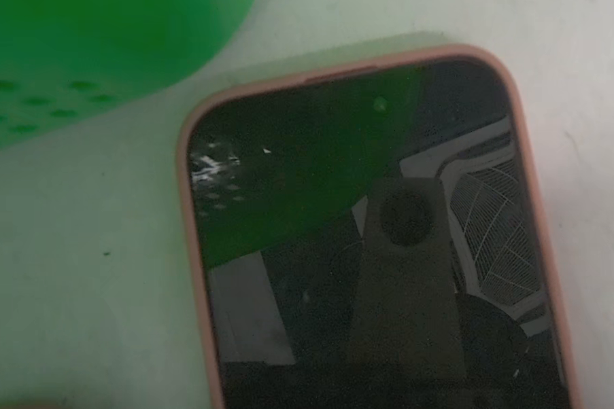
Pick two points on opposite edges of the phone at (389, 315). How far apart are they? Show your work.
Physical size ≈ 7.6 cm
Edges: (204, 343), (558, 290)
Apparent size = sqrt((558 - 204)^2 + (343 - 290)^2) = 358 px
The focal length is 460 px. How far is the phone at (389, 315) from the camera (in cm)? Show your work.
Distance = focal length * physical size / apparent size = 460 * 7.6 / 358 = 9.8 cm
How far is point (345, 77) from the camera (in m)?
0.102
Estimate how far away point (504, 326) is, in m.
0.097
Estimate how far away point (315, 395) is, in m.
0.095
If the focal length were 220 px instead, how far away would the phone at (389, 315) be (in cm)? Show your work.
Distance = focal length * physical size / apparent size = 220 * 7.6 / 358 = 4.7 cm
